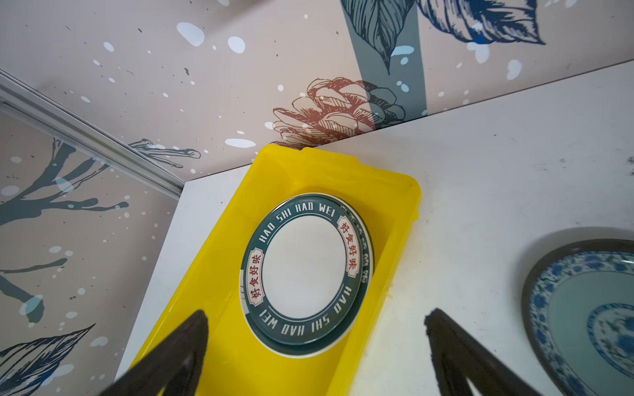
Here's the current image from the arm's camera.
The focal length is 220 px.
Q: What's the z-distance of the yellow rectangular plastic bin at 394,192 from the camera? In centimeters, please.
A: around 24.1 centimetres
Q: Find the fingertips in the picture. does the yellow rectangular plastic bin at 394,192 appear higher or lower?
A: higher
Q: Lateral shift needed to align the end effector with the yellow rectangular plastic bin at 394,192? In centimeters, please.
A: right: 8.6 centimetres
